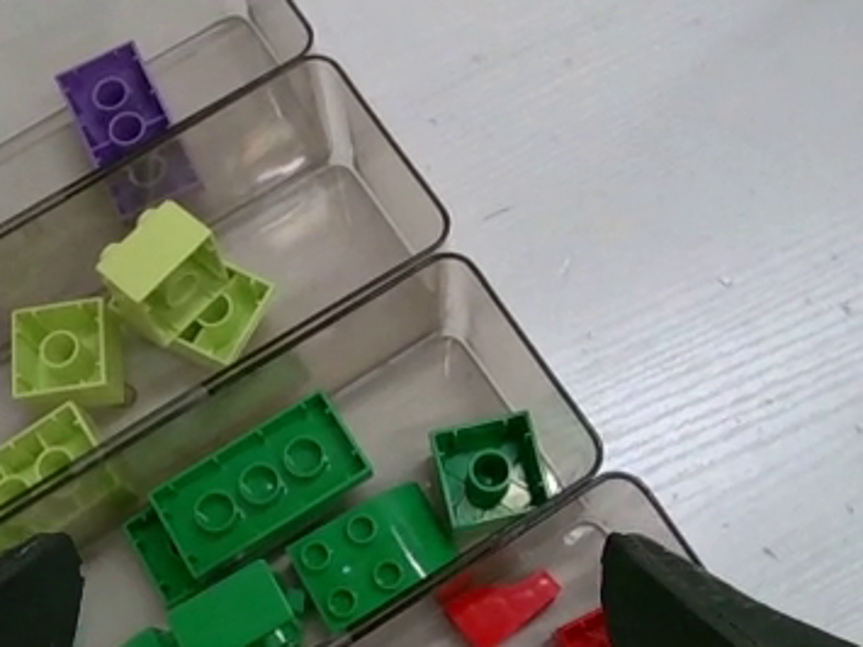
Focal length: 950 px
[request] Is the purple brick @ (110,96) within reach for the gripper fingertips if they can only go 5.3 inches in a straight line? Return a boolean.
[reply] false
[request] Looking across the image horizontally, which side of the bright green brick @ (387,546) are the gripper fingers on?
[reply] left
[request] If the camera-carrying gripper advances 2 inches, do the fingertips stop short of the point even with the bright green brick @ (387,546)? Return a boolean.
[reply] true
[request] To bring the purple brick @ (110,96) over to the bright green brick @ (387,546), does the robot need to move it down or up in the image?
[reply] down
